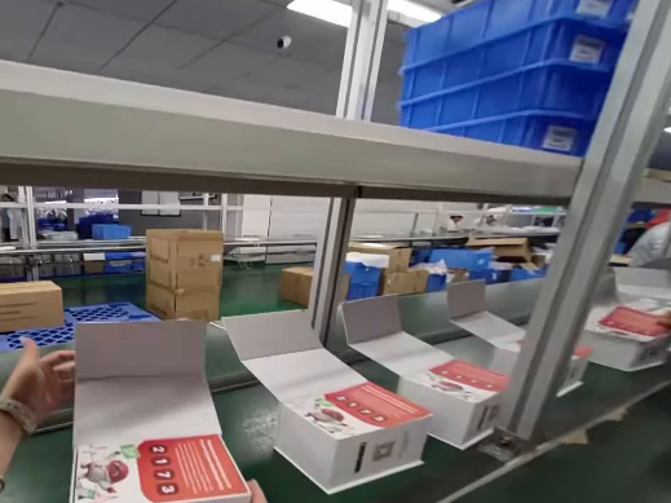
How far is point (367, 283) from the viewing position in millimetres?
4192

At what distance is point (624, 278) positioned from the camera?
4514 millimetres

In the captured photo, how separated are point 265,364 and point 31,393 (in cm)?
35.7

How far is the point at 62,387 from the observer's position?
37.7cm

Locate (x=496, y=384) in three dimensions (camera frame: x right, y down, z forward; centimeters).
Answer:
(22.4, 26.7, 72.4)

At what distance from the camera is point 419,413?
571mm

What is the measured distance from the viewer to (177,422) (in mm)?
404

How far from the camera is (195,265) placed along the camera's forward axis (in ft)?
8.658

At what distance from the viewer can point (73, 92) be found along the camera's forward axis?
0.167 m

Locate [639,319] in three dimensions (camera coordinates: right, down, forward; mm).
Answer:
(644, 219, 1254)

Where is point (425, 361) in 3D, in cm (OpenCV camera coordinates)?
(14.0, 24.6, 76.9)

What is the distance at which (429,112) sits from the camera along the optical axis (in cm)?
64.4

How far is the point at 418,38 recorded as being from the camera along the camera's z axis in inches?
25.88
